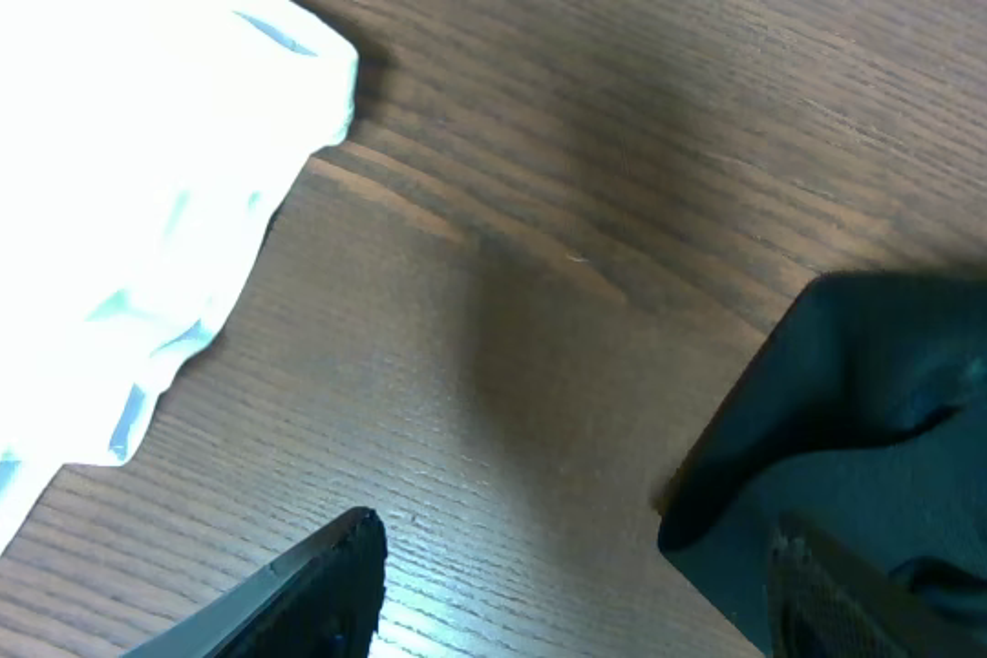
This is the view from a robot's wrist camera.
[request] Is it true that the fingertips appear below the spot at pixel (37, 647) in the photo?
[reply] No.
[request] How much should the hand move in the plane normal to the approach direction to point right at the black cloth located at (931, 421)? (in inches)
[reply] Move the gripper 5.3in to the right and 2.1in down.
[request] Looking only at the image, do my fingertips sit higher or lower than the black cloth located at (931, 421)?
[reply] In the image, the fingertips appear lower than the black cloth located at (931, 421).
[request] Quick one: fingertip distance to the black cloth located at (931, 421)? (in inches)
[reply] It's 7.1in.
